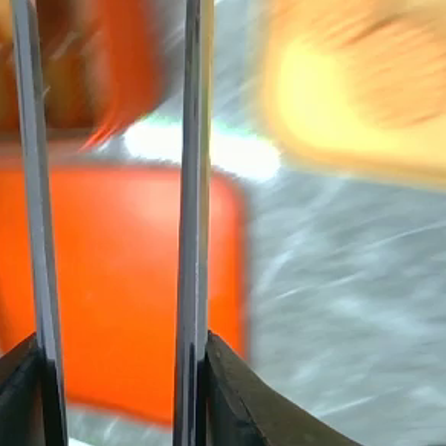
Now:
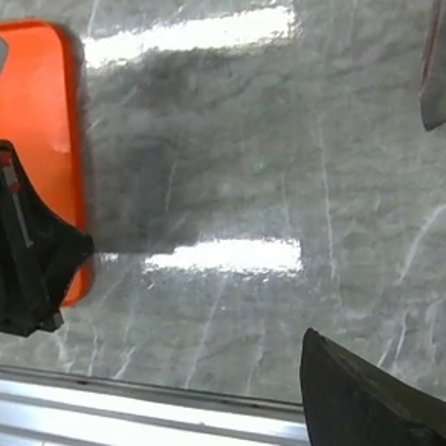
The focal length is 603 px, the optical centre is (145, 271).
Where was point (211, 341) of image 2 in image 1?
out of view
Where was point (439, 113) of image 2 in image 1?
out of view
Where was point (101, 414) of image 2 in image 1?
out of view
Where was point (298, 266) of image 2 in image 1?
out of view
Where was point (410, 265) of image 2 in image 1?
out of view
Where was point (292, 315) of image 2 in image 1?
out of view
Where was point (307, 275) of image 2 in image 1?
out of view
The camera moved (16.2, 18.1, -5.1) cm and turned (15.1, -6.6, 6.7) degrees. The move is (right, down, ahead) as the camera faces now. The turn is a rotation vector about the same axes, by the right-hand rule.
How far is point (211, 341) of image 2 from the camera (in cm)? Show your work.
Same point in image 1: out of view, so can't triangulate
Estimated depth ~ 37.8 cm
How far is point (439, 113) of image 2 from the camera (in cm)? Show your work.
Same point in image 1: out of view, so can't triangulate
Estimated depth ~ 29.0 cm
